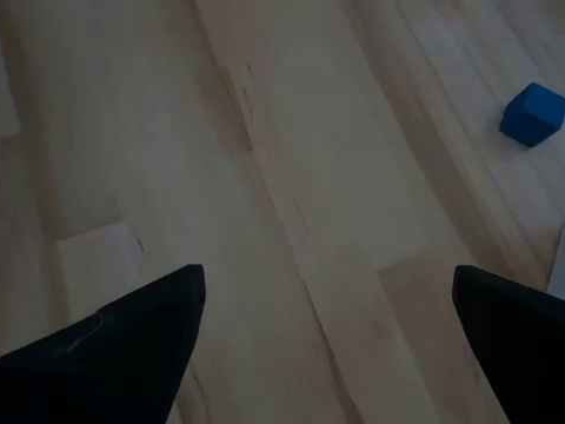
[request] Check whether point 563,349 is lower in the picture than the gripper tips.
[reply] Yes.
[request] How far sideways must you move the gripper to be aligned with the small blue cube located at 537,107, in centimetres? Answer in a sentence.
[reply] Compared with the fingertips, the small blue cube located at 537,107 sits off to the side by 16.1 cm to the right.
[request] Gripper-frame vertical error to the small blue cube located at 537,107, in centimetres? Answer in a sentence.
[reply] For the arm to point straight at the small blue cube located at 537,107, its up/down shift in the tool frame is 3.2 cm up.
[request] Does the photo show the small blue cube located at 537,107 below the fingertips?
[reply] No.
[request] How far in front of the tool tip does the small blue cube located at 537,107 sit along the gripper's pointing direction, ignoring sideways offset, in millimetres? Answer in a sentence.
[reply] The fingertips would draw level with the small blue cube located at 537,107 after a forward move of 185 mm.
